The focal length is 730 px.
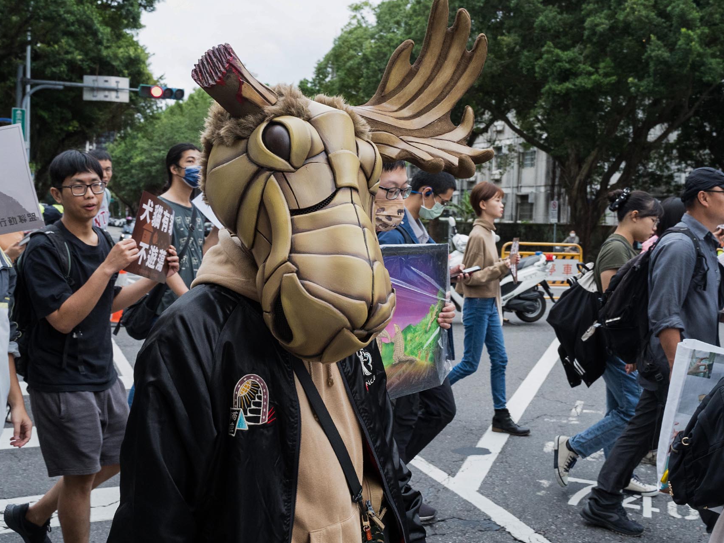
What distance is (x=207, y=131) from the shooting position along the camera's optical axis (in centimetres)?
164

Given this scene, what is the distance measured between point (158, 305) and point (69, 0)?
64.6 feet

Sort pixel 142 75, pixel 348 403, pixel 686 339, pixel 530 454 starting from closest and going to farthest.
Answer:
pixel 348 403 → pixel 686 339 → pixel 530 454 → pixel 142 75

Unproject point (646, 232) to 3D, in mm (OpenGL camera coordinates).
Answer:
(1978, 274, -5105)

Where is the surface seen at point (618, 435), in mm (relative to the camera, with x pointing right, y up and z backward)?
(1608, -1027, -4586)

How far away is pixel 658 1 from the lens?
1887 centimetres

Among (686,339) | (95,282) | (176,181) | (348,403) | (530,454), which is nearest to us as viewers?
(348,403)

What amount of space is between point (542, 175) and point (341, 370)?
137ft

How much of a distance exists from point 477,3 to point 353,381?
20868 mm

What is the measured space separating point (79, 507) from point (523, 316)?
385 inches

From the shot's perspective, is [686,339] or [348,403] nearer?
[348,403]

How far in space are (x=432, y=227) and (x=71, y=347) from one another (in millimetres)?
30127

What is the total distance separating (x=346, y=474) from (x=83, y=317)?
5.64 ft

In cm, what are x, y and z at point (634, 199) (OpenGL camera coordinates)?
(189, 50, -511)

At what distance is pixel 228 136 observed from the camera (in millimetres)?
1557

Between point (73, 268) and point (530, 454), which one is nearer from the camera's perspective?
point (73, 268)

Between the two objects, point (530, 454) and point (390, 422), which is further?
point (530, 454)

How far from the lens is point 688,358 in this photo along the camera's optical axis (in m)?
2.90

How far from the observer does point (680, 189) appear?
25.7 meters

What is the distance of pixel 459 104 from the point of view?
2144 centimetres

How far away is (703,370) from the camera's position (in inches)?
114

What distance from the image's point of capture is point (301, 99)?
1597 millimetres

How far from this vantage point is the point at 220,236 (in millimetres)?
1729
